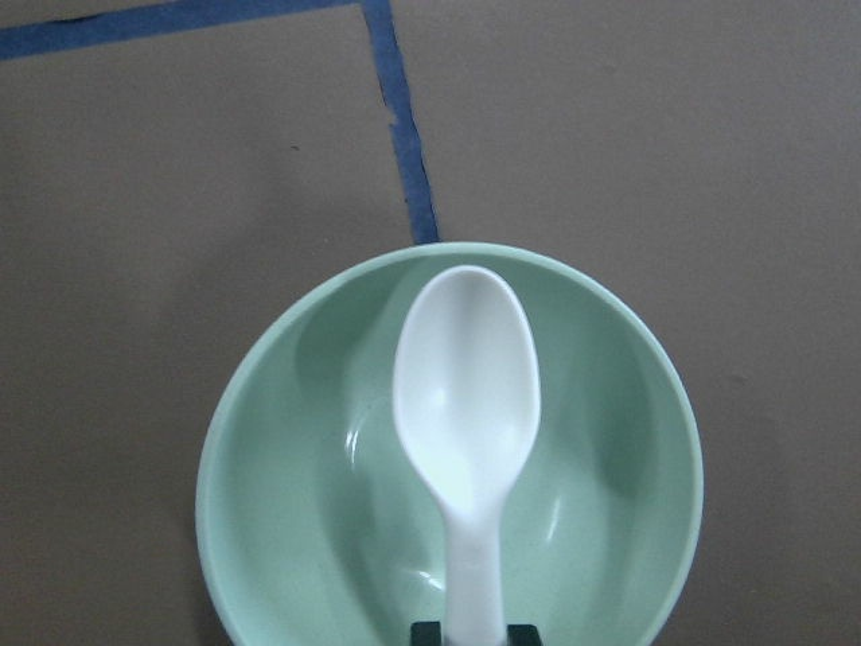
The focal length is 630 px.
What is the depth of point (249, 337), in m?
0.208
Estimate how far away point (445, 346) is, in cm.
15.9
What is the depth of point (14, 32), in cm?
19.5
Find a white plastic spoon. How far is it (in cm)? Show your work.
Position in the image: (464, 389)
Edge pixels: (406, 456), (529, 456)
Apparent span = 529 - 406 = 123 px
Real span ≈ 2.9 cm
Depth = focal length · real span / apparent span = 630 · 2.9 / 123 = 14.9 cm
